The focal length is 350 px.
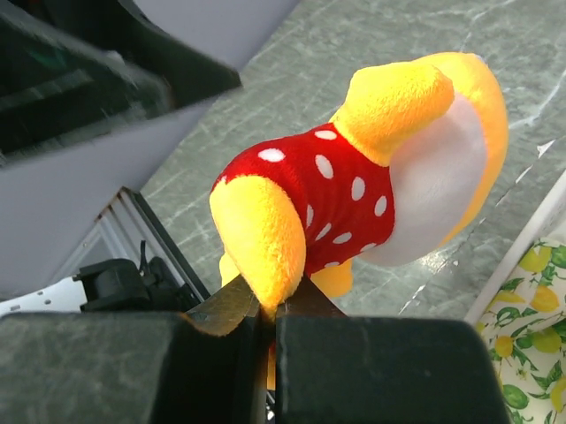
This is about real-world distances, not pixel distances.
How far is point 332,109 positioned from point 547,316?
15.03 inches

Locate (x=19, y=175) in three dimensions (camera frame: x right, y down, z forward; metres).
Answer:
(-0.444, -0.057, 0.566)

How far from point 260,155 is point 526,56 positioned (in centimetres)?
47.0

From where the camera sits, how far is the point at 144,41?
22.3 cm

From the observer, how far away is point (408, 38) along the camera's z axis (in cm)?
51.7

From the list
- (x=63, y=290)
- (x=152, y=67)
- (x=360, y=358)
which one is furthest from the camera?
(x=63, y=290)

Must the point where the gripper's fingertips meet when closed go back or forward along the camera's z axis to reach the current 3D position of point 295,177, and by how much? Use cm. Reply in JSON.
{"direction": "back", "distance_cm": 3.9}

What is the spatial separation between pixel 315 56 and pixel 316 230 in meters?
0.55

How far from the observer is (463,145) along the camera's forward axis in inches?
5.91

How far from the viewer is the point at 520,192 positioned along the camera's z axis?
0.38 metres

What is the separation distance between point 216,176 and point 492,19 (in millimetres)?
466

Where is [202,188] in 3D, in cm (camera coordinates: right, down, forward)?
(-15.0, -3.7, 60.3)

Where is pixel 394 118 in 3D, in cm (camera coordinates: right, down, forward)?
(3.8, -3.3, 12.4)

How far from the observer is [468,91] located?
0.496ft

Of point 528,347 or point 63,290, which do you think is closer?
point 528,347

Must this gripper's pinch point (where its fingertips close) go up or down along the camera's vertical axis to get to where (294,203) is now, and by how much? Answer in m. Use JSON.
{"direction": "up", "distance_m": 0.020}

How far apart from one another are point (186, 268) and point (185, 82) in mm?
385

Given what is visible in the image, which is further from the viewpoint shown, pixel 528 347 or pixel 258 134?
pixel 258 134

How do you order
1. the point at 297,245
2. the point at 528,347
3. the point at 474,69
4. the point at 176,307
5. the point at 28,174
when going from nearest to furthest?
the point at 297,245
the point at 474,69
the point at 528,347
the point at 176,307
the point at 28,174

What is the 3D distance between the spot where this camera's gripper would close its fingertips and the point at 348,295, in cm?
29.8

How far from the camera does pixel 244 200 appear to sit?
9.9 centimetres

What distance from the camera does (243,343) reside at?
5.3 cm

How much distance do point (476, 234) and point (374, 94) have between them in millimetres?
320

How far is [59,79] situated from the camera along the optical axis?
0.484ft

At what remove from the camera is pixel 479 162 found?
15.3cm

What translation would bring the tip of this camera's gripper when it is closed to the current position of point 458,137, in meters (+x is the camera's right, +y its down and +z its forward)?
(0.078, -0.050, 0.000)
